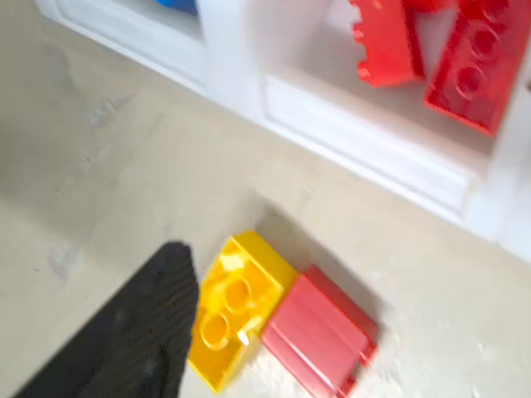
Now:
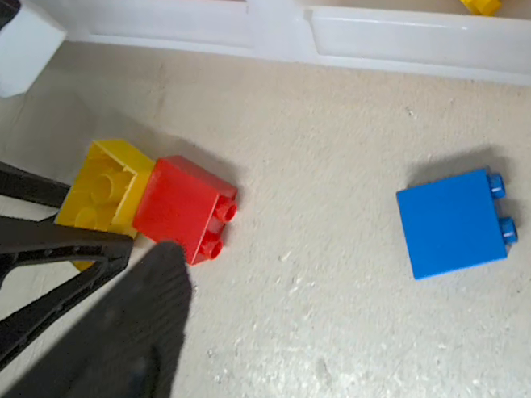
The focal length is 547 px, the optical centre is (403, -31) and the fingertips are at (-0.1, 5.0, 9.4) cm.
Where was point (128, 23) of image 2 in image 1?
[311, 125]
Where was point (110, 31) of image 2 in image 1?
[286, 124]
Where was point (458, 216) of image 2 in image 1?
out of view
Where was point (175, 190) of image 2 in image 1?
[314, 315]
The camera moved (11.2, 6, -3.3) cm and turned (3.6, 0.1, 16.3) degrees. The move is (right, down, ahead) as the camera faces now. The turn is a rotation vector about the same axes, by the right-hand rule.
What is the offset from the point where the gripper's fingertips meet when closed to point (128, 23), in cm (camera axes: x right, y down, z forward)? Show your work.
Match in image 1: (311, 125)
Lens distortion: small
Corrected for the turn = (311, 125) rotated by (-3.6, -0.1, -16.3) degrees = (361, 183)
Shift in x = 361 - 128 = 233 px
Pixels from centre = 361 - 403 = -42 px
Depth = (focal length * move right - pixels from centre * move ahead) / shift = (547 * 11.2 - (-42) * (-3.3)) / 233 = (6126.4 - 138.6) / 233 = 5987.8 / 233 = 25.7 cm
Right of the camera = (x - centre x) * depth / focal length = (128 - 403) * 25.7 / 547 = -12.9 cm
Down from the camera = (y - centre y) * depth / focal length = (23 - (-31)) * 25.7 / 547 = 2.5 cm
From the fingertips = (right, down, depth) - fingertips = (-12.9, 2.5, 25.7) - (-0.1, 5.0, 9.4) = (-12.8, -2.5, 16.3) cm
Between the fingers? no
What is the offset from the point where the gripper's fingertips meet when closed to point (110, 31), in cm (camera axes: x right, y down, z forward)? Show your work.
Match in image 1: (286, 124)
Lens distortion: small
Corrected for the turn = (286, 124) rotated by (-3.6, -0.1, -16.3) degrees = (337, 189)
Shift in x = 337 - 110 = 227 px
Pixels from centre = 337 - 403 = -66 px
Depth = (focal length * move right - pixels from centre * move ahead) / shift = (547 * 11.2 - (-66) * (-3.3)) / 227 = (6126.4 - 217.8) / 227 = 5908.6 / 227 = 26.0 cm
Right of the camera = (x - centre x) * depth / focal length = (110 - 403) * 26.0 / 547 = -13.9 cm
Down from the camera = (y - centre y) * depth / focal length = (31 - (-31)) * 26.0 / 547 = 2.9 cm
From the fingertips = (right, down, depth) - fingertips = (-13.9, 2.9, 26.0) - (-0.1, 5.0, 9.4) = (-13.8, -2.1, 16.6) cm
Between the fingers? no
